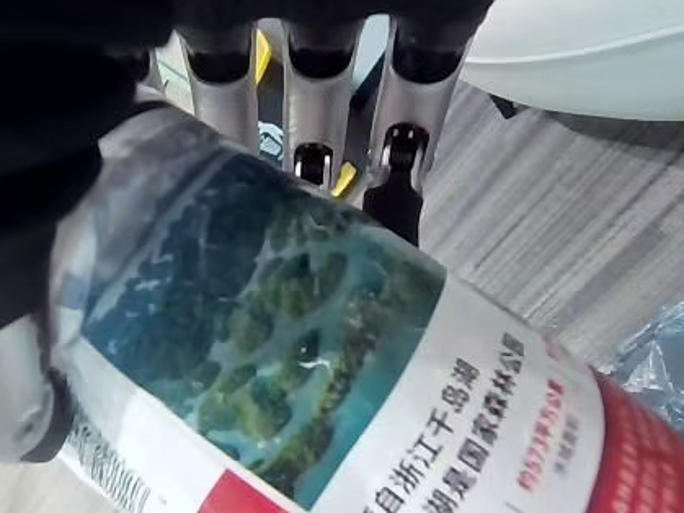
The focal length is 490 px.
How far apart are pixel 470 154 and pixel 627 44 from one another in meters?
0.57

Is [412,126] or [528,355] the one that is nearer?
[528,355]

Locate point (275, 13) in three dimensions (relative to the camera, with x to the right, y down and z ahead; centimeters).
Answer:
(-0.9, -3.0, 6.2)

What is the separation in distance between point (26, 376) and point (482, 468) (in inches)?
2.61

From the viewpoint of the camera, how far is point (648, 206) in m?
0.72

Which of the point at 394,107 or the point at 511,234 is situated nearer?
the point at 394,107

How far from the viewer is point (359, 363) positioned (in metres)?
0.07

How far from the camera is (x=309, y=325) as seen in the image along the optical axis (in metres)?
0.08

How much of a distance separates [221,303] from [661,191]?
77.7 centimetres

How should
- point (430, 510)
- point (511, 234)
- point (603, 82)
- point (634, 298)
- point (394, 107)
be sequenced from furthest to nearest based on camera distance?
1. point (511, 234)
2. point (634, 298)
3. point (603, 82)
4. point (394, 107)
5. point (430, 510)

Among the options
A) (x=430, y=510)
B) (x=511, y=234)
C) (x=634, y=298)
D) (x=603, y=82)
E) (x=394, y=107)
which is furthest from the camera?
(x=511, y=234)

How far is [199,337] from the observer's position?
7.3 cm

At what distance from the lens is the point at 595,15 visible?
436 millimetres

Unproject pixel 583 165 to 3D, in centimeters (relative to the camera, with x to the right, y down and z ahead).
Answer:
(35.1, -13.3, 81.9)

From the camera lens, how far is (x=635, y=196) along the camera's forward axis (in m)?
0.74

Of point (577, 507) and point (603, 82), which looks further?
point (603, 82)

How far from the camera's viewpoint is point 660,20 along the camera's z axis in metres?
0.40

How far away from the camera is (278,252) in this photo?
81mm

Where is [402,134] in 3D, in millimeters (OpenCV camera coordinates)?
(14, -30, 130)

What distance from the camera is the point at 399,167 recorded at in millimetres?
137

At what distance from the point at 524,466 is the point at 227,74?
0.09 metres

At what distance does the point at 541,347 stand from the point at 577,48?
442mm
